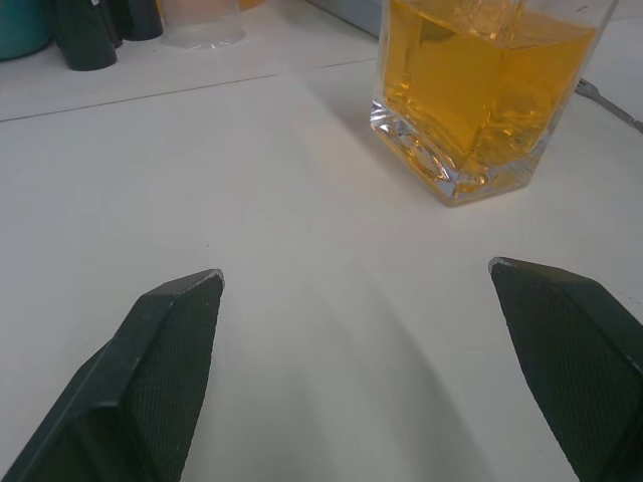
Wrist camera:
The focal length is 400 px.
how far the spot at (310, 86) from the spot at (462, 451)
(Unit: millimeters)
252 millimeters.

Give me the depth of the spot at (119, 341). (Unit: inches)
2.5 inches.

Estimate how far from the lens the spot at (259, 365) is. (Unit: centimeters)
13.2 centimeters.

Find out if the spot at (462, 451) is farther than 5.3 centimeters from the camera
Yes.

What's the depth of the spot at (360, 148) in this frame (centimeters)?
23.4 centimeters.

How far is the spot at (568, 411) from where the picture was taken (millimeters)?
71 millimeters.

